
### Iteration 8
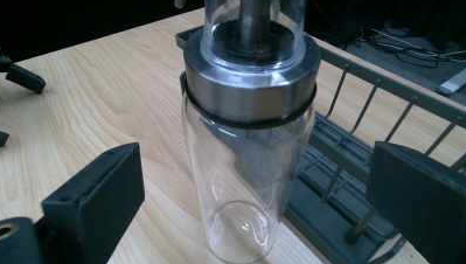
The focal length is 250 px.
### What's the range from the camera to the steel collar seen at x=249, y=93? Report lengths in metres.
approximately 0.080 metres

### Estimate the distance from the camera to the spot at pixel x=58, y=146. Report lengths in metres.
approximately 0.274 metres


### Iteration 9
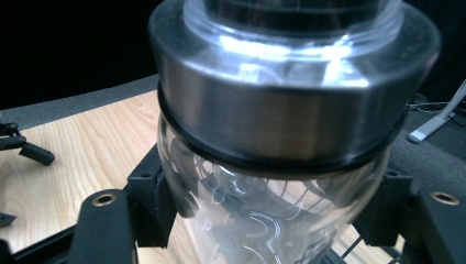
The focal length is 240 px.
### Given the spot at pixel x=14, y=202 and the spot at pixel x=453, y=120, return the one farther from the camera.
the spot at pixel x=453, y=120

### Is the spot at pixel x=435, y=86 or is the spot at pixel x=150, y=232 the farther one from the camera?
the spot at pixel x=435, y=86

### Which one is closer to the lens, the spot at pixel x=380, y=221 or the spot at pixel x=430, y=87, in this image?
the spot at pixel x=380, y=221


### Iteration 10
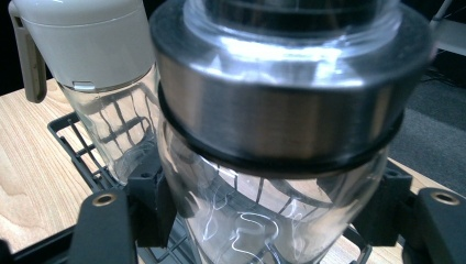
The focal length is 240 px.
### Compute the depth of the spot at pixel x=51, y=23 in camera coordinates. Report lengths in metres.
approximately 0.109 metres

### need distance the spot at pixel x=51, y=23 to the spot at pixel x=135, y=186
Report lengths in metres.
approximately 0.094 metres

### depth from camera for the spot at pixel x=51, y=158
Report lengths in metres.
approximately 0.296 metres

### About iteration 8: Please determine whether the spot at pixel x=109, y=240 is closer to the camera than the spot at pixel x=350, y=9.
yes


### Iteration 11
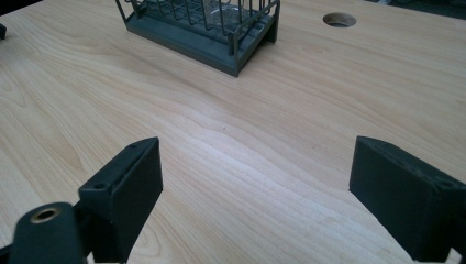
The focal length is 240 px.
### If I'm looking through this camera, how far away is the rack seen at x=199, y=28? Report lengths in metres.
approximately 0.324 metres

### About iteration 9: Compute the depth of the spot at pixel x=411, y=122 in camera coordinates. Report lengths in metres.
approximately 1.570 metres

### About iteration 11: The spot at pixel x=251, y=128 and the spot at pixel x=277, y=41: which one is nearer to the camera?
the spot at pixel x=251, y=128

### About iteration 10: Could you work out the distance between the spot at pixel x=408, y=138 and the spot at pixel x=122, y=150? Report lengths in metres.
approximately 1.460 metres

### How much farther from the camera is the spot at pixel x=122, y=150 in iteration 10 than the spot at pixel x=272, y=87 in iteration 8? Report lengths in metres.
0.095 metres

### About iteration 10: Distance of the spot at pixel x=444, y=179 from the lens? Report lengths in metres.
approximately 1.061 metres

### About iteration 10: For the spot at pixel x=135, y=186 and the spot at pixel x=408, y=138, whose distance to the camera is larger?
the spot at pixel x=408, y=138

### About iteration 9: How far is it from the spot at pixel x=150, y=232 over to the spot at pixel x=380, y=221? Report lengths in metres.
approximately 0.072 metres

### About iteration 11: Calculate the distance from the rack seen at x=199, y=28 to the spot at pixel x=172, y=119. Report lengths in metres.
approximately 0.144 metres

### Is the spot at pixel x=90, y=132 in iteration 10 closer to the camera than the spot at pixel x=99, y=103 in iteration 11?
yes

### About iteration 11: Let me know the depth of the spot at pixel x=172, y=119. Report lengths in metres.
approximately 0.257 metres

